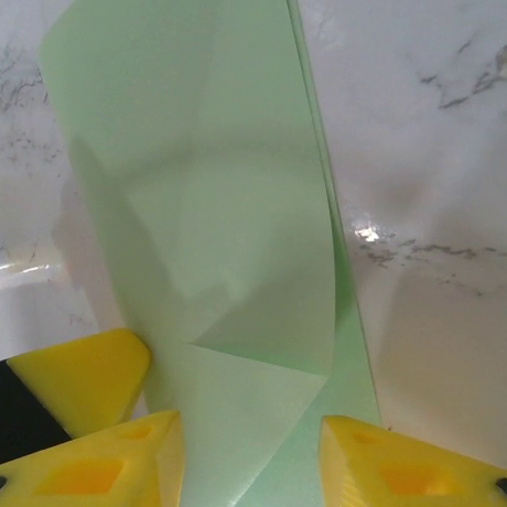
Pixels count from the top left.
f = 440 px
From the jaws, how far left or right is the folded paper at x=217, y=198?
Answer:
left: 0.3 in
What distance separates the folded paper at x=217, y=198 from the camera?
A) 8.1 in
B) 4.2 in
Answer:
B)
